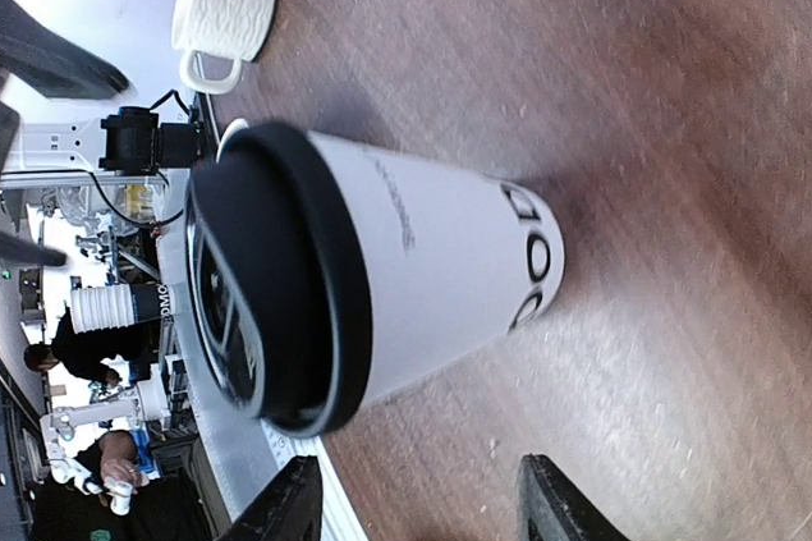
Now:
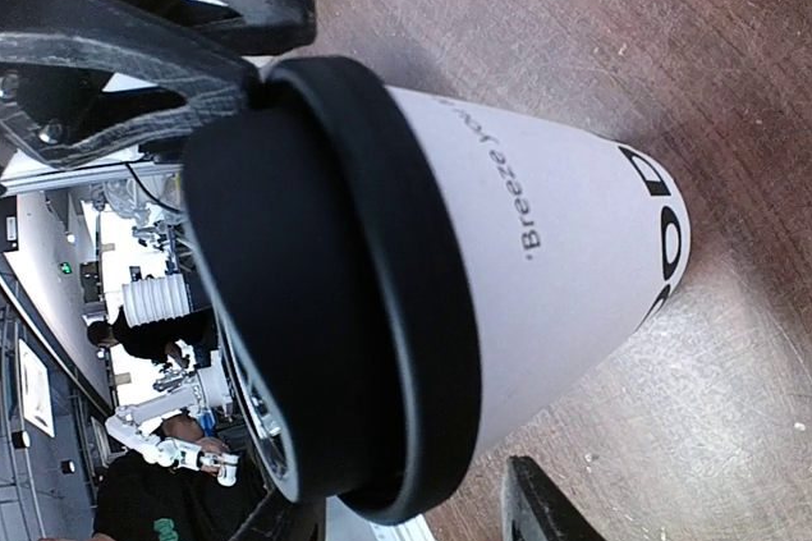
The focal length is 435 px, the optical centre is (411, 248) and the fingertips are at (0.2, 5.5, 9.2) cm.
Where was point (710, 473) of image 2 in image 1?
[591, 450]
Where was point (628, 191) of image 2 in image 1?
[495, 215]
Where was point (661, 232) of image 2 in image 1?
[527, 248]
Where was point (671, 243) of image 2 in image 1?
[539, 258]
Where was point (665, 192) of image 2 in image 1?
[534, 218]
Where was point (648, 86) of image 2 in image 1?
[540, 139]
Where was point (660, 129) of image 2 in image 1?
[546, 173]
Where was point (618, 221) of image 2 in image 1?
[480, 235]
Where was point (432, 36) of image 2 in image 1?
[377, 85]
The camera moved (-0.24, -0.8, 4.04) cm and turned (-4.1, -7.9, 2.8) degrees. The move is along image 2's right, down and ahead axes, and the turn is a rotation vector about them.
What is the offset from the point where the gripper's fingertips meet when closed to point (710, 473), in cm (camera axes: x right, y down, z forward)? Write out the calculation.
Same point in image 1: (591, 450)
Lens distortion: too large to triangulate
Depth by eye ≈ 11.1 cm
Right of the camera ≈ 10.3 cm
Down from the camera ≈ 7.8 cm
From the fingertips = (right, down, depth) - fingertips = (10.3, 7.8, 11.1) - (0.2, 5.5, 9.2) = (10.1, 2.3, 1.9) cm
Is that point where the fingertips would close? no
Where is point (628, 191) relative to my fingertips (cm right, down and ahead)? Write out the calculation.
Same point in image 1: (495, 215)
Lens distortion: too large to triangulate
Depth by eye ≈ 8.8 cm
Right of the camera ≈ 4.8 cm
Down from the camera ≈ -1.3 cm
From the fingertips = (right, down, depth) - fingertips = (4.8, -1.3, 8.8) - (0.2, 5.5, 9.2) = (4.6, -6.8, -0.4) cm
Is that point where the fingertips would close? no
